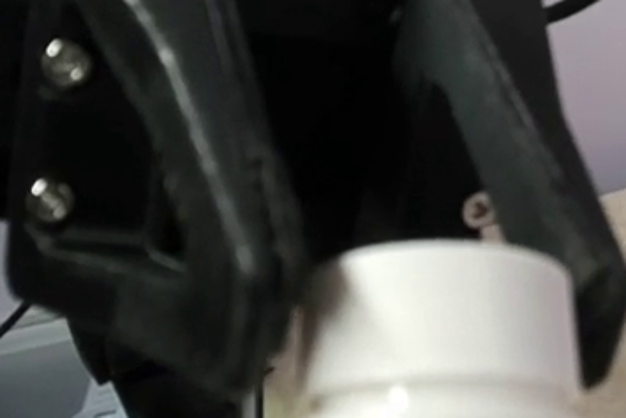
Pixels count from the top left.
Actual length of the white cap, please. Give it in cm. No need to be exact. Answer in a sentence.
My estimate is 3 centimetres.
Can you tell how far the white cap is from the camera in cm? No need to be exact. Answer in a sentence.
Its depth is about 8 centimetres.
